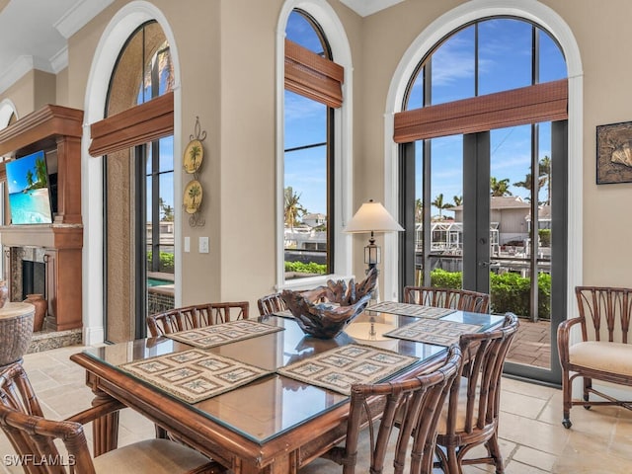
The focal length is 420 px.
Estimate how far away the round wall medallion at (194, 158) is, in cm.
311.1
